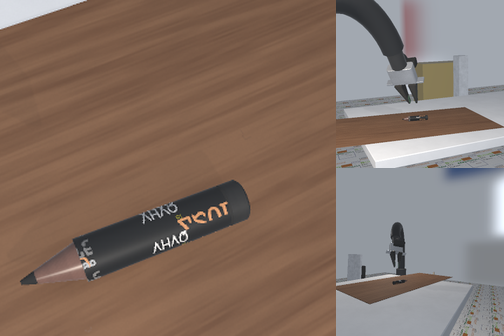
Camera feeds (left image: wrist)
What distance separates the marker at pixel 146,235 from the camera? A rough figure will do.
18 centimetres.

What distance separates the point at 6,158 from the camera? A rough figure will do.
21 centimetres.

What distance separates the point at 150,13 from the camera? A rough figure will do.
25 centimetres.

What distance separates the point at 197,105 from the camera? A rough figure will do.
23 centimetres.

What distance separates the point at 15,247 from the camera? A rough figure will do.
19 centimetres.

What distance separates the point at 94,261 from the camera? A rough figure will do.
18 centimetres.

